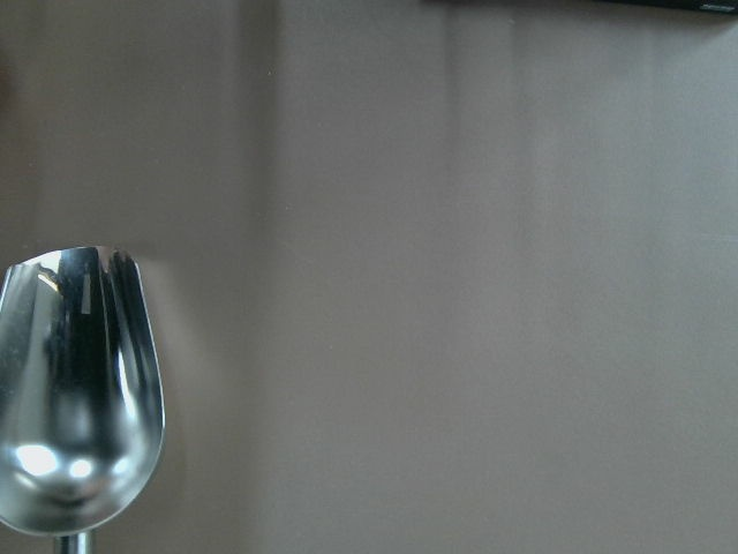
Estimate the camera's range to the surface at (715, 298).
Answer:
Around 324 mm.
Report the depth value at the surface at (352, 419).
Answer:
Close to 311 mm.
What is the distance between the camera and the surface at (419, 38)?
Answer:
316 mm, roughly.
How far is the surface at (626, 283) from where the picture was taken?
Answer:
321 mm or so.
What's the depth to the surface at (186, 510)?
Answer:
Roughly 305 mm from the viewpoint.
